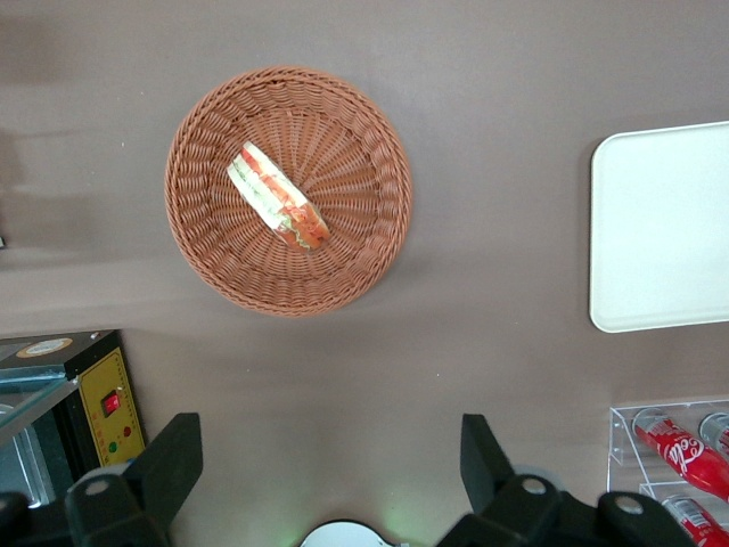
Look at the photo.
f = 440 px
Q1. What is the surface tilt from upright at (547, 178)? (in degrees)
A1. 90

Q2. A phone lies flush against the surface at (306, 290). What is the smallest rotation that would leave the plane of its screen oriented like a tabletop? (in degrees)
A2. 58

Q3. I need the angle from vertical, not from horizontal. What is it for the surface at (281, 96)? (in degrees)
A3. 30

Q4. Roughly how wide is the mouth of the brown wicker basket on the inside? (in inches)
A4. 10.8

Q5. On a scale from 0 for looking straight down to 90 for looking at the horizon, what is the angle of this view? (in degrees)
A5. 14

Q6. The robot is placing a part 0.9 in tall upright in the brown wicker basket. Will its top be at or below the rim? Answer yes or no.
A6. Yes

